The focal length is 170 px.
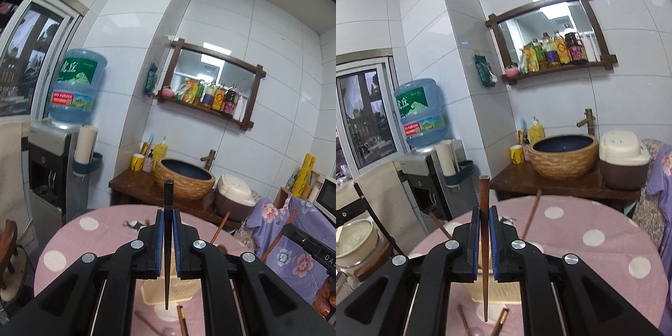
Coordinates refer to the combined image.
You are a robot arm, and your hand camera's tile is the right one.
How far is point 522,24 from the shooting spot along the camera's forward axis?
33.95 inches

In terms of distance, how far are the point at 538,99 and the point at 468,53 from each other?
0.538 m

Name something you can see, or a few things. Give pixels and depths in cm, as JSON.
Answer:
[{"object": "cream basket", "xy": [506, 293], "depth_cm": 28.3}, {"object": "brown chopstick", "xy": [484, 238], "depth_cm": 12.0}]

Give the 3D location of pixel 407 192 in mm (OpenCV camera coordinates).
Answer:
(-648, 166, 1032)

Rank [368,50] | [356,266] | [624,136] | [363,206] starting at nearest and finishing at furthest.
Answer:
[363,206] < [356,266] < [624,136] < [368,50]

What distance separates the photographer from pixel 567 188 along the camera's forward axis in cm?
72.2

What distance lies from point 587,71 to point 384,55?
1.348 m

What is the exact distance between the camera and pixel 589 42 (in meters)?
0.683

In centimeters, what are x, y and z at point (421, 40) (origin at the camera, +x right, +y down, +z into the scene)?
(-52.2, -86.2, 82.2)

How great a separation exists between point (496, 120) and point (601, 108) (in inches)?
26.39

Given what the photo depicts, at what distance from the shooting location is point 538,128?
110.3 centimetres

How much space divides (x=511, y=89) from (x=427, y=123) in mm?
638

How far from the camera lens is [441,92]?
0.930 metres

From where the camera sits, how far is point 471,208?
1115 millimetres

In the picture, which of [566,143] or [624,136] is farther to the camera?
[566,143]

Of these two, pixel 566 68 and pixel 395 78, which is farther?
pixel 395 78

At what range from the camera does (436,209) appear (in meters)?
1.085

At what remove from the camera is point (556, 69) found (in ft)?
2.775
